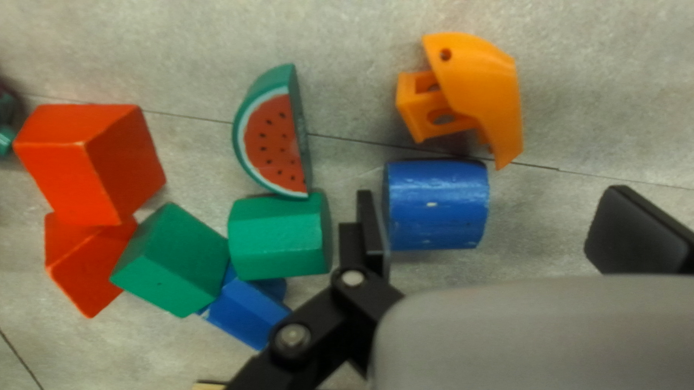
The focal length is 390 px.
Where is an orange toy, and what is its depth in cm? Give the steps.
Position in the image: (459, 96)
Endpoints: (400, 73), (520, 114)
Size in pixels = sqrt((520 - 400)^2 + (114 - 73)^2) = 127 px
True size ≈ 4.5 cm
Distance from the camera = focal length * true size / size in pixels = 390 * 4.5 / 127 = 13.8 cm
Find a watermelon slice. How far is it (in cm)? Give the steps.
Position in the image: (268, 129)
Endpoints: (259, 77), (277, 193)
Size in pixels = sqrt((277 - 259)^2 + (193 - 77)^2) = 117 px
True size ≈ 4.6 cm
Distance from the camera = focal length * true size / size in pixels = 390 * 4.6 / 117 = 15.3 cm
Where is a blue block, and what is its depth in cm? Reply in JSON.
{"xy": [435, 189], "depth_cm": 15.5}
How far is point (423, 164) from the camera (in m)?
0.163
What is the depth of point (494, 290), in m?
0.081
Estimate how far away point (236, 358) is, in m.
0.296
